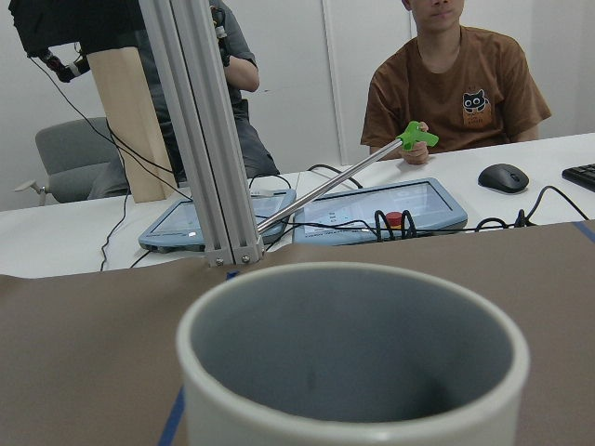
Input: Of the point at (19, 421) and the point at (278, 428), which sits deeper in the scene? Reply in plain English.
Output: The point at (19, 421) lies farther out.
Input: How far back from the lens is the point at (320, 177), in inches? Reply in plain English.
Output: The point at (320, 177) sits about 45.2 in away.
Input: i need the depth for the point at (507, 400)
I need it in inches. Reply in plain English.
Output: The depth is 3.7 in.
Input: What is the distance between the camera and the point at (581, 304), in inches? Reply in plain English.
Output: Close to 14.5 in.
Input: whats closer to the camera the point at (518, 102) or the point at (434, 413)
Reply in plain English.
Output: That would be the point at (434, 413).
